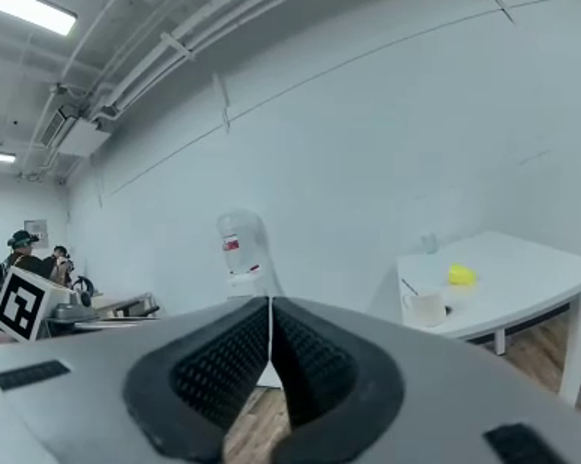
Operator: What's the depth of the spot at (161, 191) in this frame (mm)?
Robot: 2020 mm.
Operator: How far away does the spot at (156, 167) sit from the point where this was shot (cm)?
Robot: Somewhere near 201.8 cm.
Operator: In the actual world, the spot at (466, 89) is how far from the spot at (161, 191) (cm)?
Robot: Looks like 265.7 cm.
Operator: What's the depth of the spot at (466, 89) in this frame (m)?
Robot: The depth is 1.062 m.
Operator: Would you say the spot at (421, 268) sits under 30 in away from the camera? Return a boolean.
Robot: false
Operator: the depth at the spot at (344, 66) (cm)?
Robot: Maybe 130.3 cm.
